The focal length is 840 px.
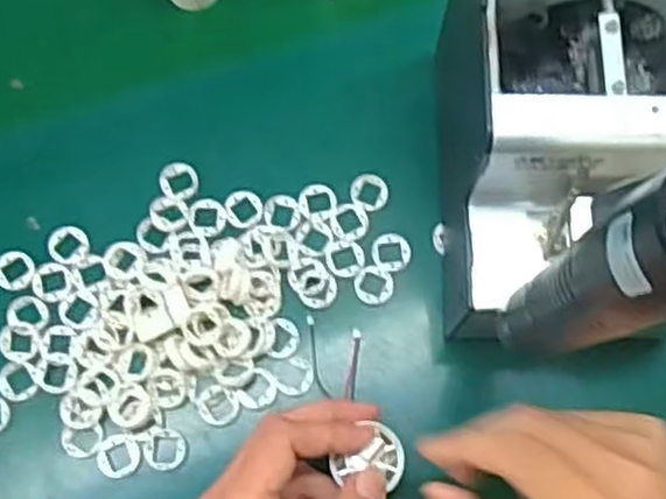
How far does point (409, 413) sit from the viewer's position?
1.526 ft

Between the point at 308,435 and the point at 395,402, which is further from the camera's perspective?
the point at 395,402

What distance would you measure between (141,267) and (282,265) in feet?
0.26

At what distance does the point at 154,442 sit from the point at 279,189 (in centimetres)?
15.8

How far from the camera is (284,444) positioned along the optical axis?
0.38 meters

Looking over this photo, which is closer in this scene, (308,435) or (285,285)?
(308,435)

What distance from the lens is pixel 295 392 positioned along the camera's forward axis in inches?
18.10

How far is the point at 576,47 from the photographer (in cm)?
42.6

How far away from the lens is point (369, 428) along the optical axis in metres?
0.41

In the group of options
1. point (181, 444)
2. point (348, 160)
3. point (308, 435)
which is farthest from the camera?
point (348, 160)

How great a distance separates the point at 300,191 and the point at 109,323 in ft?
0.43

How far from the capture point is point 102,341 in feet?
1.52

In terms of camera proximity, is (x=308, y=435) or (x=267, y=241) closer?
(x=308, y=435)

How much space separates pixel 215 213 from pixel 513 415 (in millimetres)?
212

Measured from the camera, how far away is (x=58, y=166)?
50.2 centimetres

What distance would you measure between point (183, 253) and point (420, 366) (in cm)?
14.9

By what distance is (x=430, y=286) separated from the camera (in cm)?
47.8

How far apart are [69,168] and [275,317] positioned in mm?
156

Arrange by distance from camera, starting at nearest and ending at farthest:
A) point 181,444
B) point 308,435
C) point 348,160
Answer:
point 308,435, point 181,444, point 348,160

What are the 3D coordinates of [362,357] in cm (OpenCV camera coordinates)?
(1.6, 6.0, 46.7)

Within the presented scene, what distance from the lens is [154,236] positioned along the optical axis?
484 millimetres

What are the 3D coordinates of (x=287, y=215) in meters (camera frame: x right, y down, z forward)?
(-0.026, -0.020, 0.488)

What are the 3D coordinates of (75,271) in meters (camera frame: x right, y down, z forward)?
(-0.146, 0.012, 0.476)
